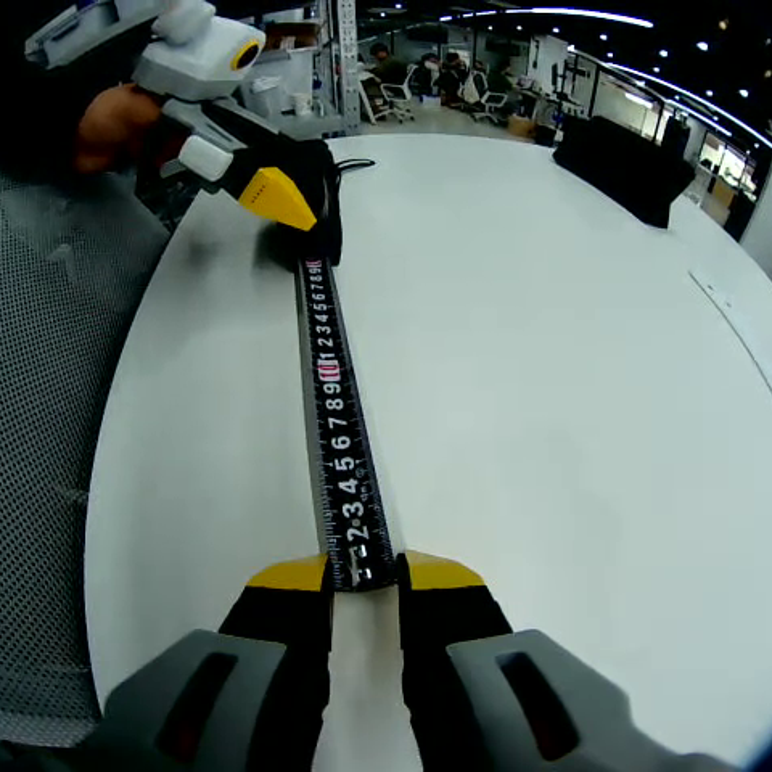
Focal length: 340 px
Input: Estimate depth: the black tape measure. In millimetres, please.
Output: 110 millimeters
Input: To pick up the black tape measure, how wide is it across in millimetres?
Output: 24 millimeters
